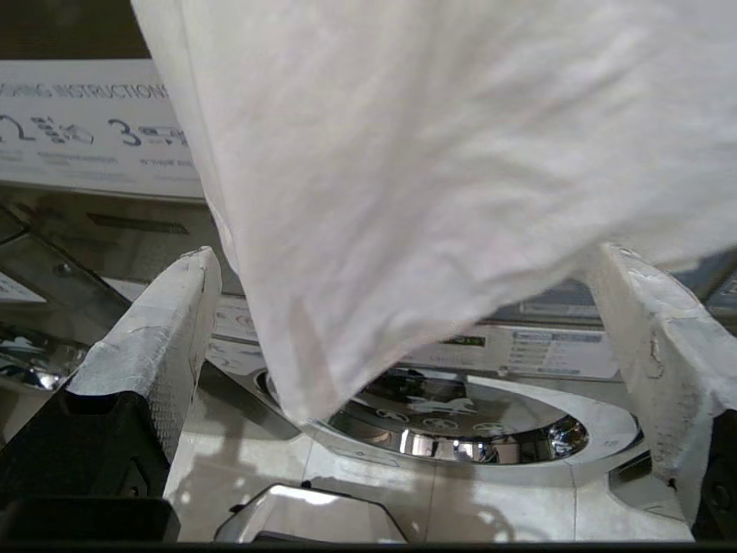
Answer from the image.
the garment at (409, 193) observed depth (mm) = 174
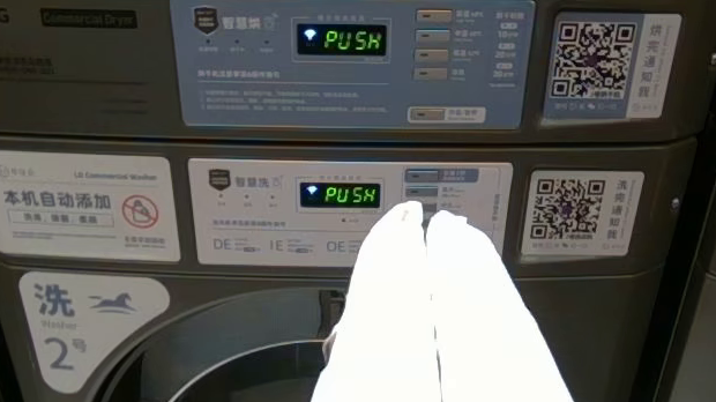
the point at (386, 76) observed depth (mm) = 623
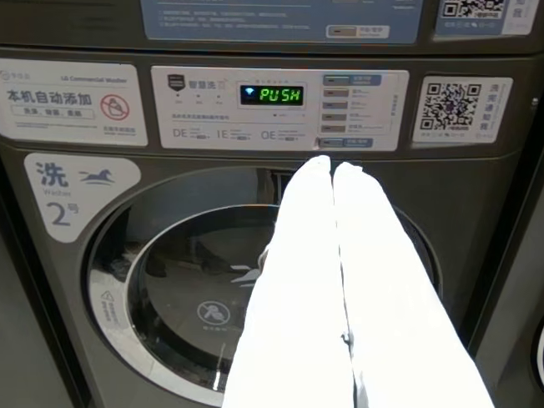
the round washer door at (193, 283) observed depth (mm) = 830
